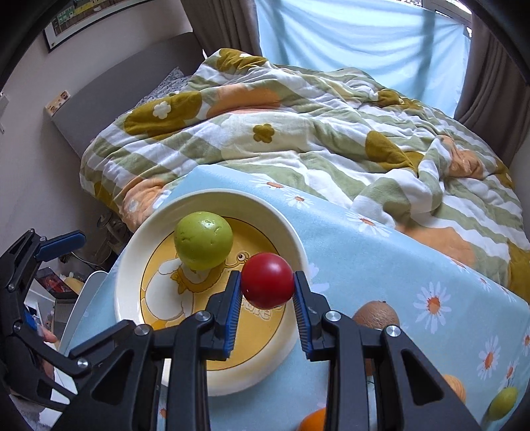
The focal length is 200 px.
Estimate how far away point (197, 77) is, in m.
0.719
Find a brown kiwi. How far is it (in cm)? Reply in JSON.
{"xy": [376, 315], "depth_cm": 13.1}
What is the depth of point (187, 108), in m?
0.622
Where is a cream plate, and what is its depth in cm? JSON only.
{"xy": [155, 292], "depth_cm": 19.1}
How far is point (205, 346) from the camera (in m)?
0.065
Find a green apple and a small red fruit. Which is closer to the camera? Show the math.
Green apple: pixel (203, 237), depth ≈ 16.3 cm
Small red fruit: pixel (267, 278), depth ≈ 10.5 cm
Compare the depths: 10.5 < 16.3
Closer to the camera: small red fruit
